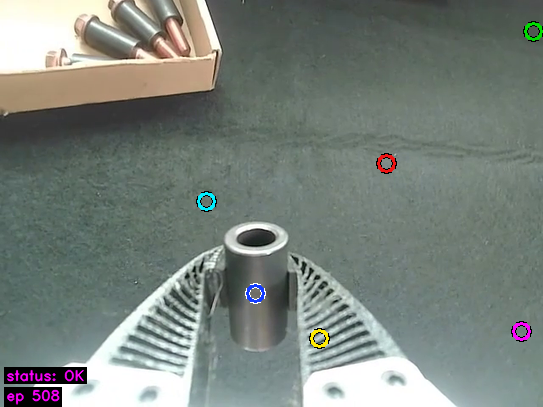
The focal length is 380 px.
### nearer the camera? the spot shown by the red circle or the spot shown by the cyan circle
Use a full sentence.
For the spot shown by the red circle versus the spot shown by the cyan circle, closer to the camera is the spot shown by the cyan circle.

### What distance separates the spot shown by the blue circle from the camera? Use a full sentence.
The spot shown by the blue circle sits 12 centimeters from the camera.

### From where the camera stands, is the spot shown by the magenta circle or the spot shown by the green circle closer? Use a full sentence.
From the camera's viewpoint, the closer of the spot shown by the magenta circle and the spot shown by the green circle is the spot shown by the magenta circle.

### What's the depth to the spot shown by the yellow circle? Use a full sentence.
Seen from the camera, the spot shown by the yellow circle lies at a depth of 9 centimeters.

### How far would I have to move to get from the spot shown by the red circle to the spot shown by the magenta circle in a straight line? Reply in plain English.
Straight-line distance, the spot shown by the red circle to the spot shown by the magenta circle: 16 centimeters.

